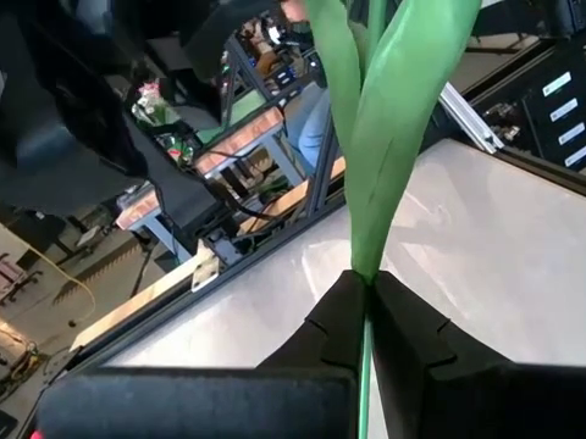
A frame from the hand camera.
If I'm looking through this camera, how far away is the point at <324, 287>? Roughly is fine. 45 centimetres
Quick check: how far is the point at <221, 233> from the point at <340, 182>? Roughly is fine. 19 centimetres
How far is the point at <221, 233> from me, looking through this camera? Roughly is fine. 59 centimetres
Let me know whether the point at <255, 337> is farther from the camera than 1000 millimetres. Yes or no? no
